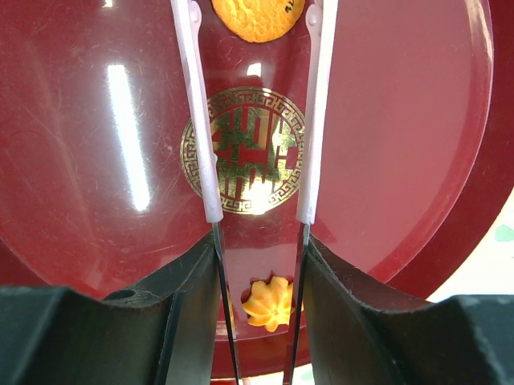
**From the gripper's point of view, is the gold emblem at most 5 centimetres off center from its aim line? True or false?**
true

**Left or right: in which direction does the dark red plate at (x=100, y=204) need to move to be horizontally centred, with the camera kept still?**
right

**Quick one: in the image, is the dark red plate at (x=100, y=204) right of the round cookie at (x=258, y=20) or left of it?**
left

**can you tell me if the gold emblem is down or up from the round cookie at (x=258, y=20) in the picture?**
down

**Toward the flower-shaped cookie at (x=268, y=304), how far does the dark red plate at (x=100, y=204) need to go in each camera direction: left/right, up/down, forward/back?**
right by 9.0 centimetres, then down by 6.6 centimetres, then forward by 3.7 centimetres

**Relative to where the flower-shaped cookie at (x=268, y=304) is, is the round cookie at (x=258, y=20) farther from the lens or closer to it?**
closer

